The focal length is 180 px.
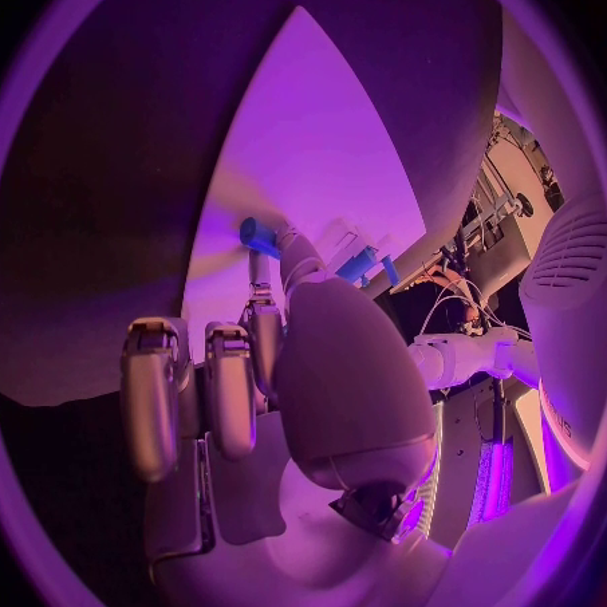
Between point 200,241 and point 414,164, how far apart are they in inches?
7.14

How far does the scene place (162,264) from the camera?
9.6 centimetres

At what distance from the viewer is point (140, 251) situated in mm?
78

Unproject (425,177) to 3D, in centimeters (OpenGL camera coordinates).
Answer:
(13.3, 10.9, -15.3)

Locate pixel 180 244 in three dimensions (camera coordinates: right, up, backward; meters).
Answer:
(-0.075, 0.029, -0.093)

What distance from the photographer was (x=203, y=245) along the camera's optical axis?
0.100m

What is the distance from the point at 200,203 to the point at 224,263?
0.049 meters

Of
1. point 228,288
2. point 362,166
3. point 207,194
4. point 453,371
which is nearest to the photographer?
point 207,194

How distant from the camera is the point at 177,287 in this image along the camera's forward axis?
12.1cm

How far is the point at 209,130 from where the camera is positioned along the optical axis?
5.6cm

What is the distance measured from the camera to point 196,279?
0.121 metres

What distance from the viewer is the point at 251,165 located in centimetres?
7.6

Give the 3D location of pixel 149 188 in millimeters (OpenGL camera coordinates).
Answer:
(-70, 43, -58)

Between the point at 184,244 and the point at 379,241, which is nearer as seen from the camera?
the point at 184,244

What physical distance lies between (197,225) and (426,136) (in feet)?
0.591

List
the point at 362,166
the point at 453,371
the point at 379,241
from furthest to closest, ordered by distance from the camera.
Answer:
1. the point at 453,371
2. the point at 379,241
3. the point at 362,166

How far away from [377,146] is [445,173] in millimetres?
151

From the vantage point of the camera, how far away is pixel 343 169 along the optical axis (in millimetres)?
105

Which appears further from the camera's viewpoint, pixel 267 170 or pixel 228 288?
pixel 228 288

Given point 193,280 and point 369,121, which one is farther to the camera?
point 193,280

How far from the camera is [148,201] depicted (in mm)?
62

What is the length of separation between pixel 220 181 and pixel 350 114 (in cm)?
7.2

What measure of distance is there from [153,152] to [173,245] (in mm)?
51
